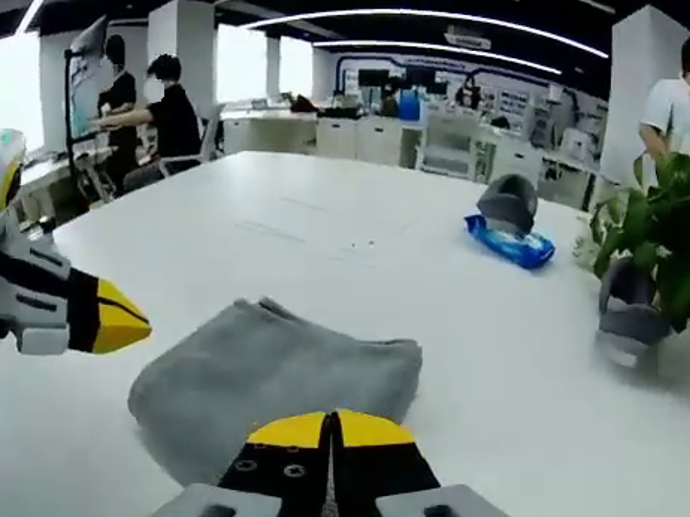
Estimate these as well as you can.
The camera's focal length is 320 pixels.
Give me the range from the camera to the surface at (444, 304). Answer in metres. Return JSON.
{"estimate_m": 0.37}
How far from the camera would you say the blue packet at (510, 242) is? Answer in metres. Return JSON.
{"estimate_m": 0.48}
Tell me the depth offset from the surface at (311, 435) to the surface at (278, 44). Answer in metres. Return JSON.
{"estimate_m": 5.17}
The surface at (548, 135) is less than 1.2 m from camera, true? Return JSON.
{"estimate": false}
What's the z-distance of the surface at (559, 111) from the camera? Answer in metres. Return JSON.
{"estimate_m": 4.53}
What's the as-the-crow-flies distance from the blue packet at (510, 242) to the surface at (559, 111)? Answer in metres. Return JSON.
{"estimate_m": 6.25}
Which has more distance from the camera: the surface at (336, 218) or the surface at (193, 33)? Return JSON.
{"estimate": "surface at (193, 33)"}
